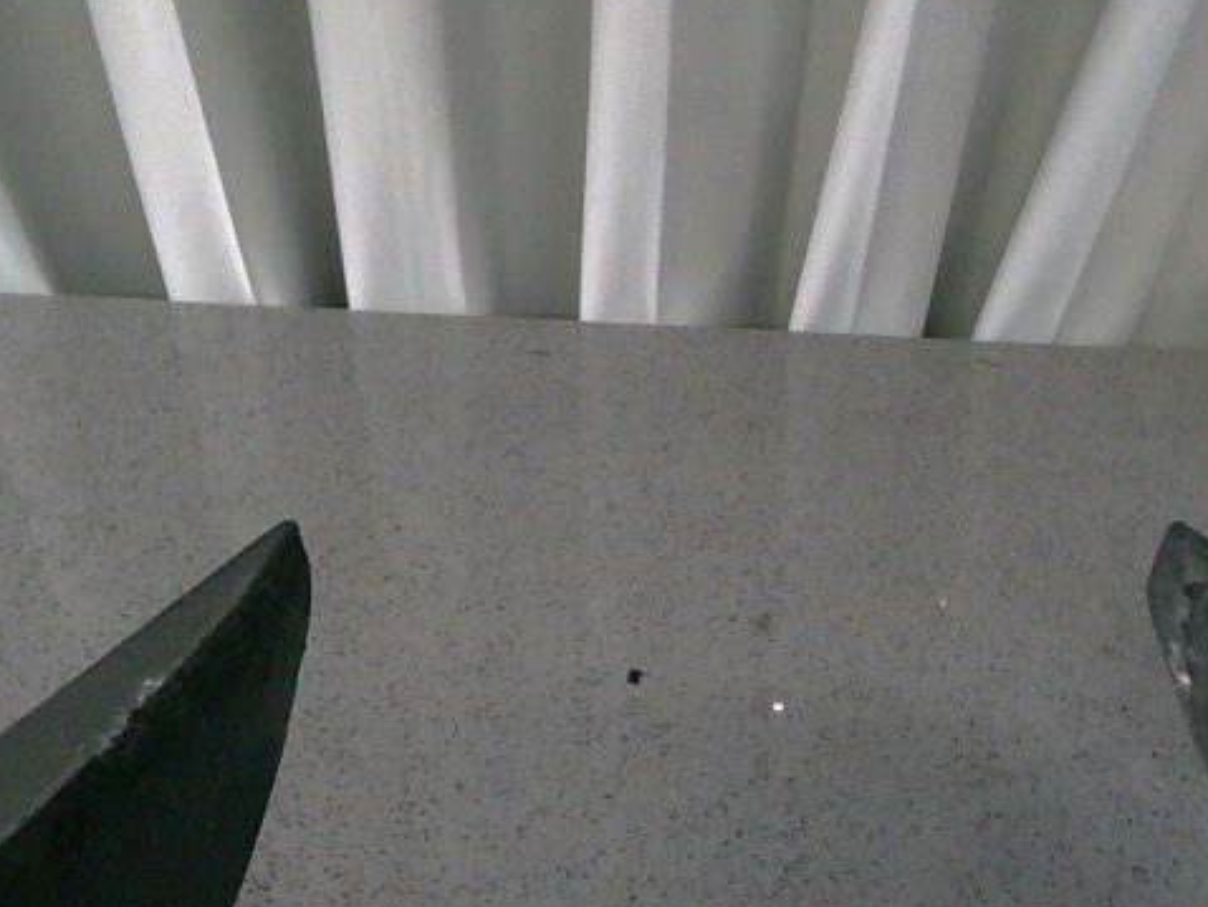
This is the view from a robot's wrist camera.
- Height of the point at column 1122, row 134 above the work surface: 16 cm
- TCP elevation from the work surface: 27 cm
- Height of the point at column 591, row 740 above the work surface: 0 cm
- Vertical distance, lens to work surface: 34 cm
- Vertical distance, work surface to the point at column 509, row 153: 11 cm
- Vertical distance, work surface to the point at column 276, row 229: 6 cm
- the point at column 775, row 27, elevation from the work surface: 20 cm
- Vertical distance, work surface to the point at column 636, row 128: 14 cm
